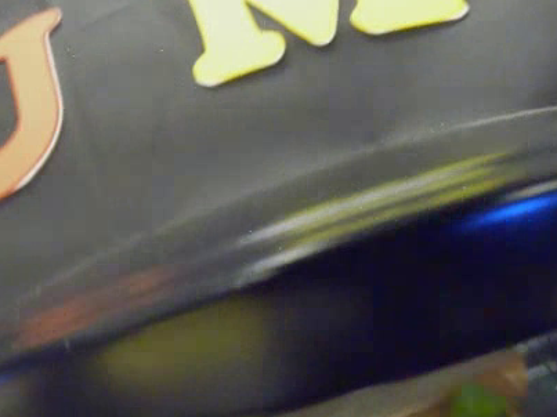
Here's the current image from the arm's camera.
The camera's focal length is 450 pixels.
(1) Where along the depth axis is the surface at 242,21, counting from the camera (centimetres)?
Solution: about 51.6 centimetres
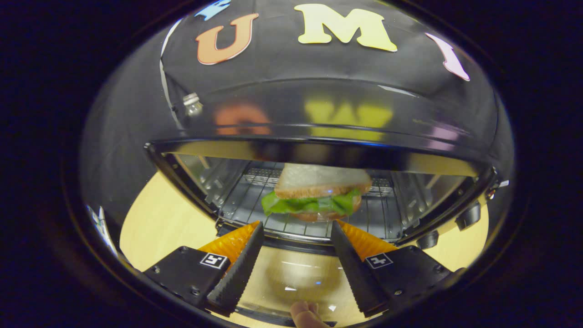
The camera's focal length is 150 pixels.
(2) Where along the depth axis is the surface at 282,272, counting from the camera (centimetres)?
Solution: about 16.8 centimetres
